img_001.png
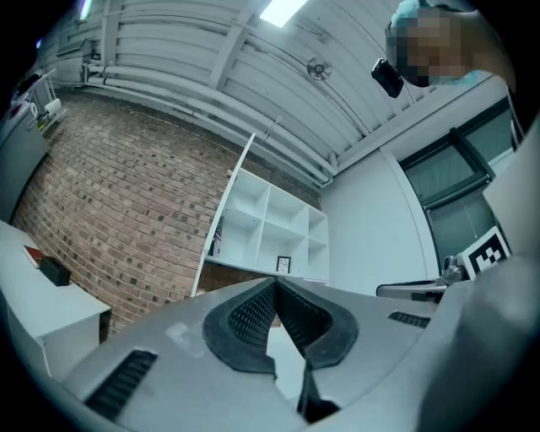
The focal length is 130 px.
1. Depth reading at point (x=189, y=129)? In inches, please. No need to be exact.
About 42 inches.
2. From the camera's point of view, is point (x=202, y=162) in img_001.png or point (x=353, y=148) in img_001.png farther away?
Point (x=353, y=148) in img_001.png is further away.
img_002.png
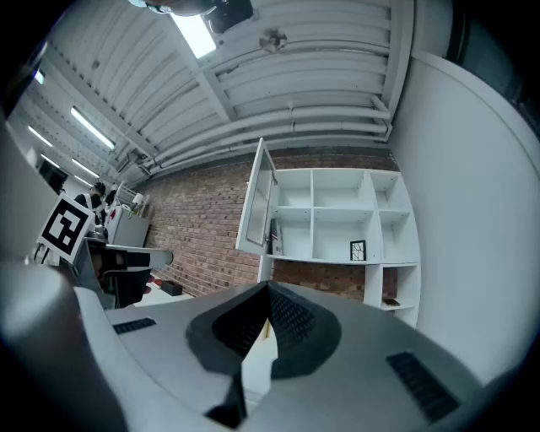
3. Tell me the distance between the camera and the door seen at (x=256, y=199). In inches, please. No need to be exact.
It's 25 inches away.
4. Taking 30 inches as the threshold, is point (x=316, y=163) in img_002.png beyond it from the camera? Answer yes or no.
yes
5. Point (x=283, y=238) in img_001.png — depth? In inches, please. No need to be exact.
It's roughly 42 inches from the lens.
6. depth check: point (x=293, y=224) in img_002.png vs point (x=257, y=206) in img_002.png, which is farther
I'd go with point (x=293, y=224) in img_002.png.
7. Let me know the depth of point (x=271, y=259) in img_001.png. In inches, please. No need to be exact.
Depth: 40 inches.
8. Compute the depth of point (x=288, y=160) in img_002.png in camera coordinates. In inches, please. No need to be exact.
Depth: 53 inches.
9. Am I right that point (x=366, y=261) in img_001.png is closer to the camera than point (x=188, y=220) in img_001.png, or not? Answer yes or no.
no
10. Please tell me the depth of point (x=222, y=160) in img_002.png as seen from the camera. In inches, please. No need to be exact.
The camera is 66 inches from point (x=222, y=160) in img_002.png.
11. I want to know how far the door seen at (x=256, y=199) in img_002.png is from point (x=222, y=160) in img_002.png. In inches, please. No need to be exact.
About 55 inches apart.
